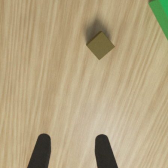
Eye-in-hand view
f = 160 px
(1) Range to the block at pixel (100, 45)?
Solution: I'd say 0.182 meters.
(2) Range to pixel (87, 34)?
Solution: I'd say 0.201 meters.
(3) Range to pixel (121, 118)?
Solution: I'd say 0.240 meters.
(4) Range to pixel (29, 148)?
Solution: I'd say 0.259 meters.
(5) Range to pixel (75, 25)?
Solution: I'd say 0.197 meters.
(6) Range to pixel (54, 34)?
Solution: I'd say 0.200 meters.
